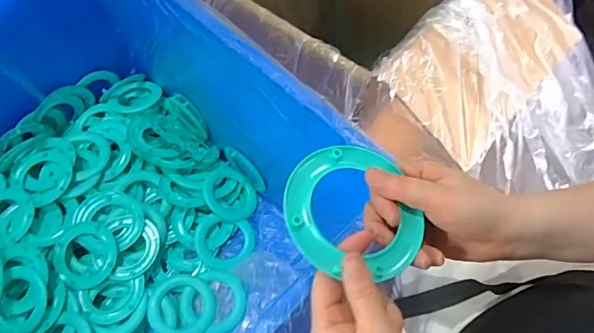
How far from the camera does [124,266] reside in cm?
75.2

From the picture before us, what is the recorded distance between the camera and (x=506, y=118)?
25.03 inches

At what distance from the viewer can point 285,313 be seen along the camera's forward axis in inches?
15.65

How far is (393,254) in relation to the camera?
0.33m

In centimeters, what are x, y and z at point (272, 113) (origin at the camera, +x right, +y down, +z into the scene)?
(-3.1, -7.0, 59.5)

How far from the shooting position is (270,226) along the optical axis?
82.2cm

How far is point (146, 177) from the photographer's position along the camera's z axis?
841 millimetres

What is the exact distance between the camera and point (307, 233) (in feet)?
1.06

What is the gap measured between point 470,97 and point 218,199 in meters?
0.46

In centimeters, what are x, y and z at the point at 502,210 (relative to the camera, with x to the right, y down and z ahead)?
(14.9, 3.2, 33.0)

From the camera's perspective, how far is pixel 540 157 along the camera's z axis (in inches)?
25.39

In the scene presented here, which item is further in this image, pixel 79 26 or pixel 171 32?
pixel 79 26

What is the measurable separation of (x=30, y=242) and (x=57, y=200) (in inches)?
3.24

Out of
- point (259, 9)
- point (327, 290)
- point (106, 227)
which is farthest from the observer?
point (106, 227)

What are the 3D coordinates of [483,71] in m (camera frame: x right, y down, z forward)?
(0.259, -0.133, 0.634)

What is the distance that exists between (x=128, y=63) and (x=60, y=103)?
0.16 metres

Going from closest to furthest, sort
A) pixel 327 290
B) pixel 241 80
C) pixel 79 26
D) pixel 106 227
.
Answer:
pixel 327 290
pixel 241 80
pixel 106 227
pixel 79 26

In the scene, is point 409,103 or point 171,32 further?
point 171,32

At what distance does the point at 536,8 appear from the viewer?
718 mm

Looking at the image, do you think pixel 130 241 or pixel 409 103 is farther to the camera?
pixel 130 241

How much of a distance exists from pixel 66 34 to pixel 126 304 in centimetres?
50.4

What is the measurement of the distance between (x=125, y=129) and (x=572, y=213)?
30.04 inches

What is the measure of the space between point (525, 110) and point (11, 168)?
2.882 ft
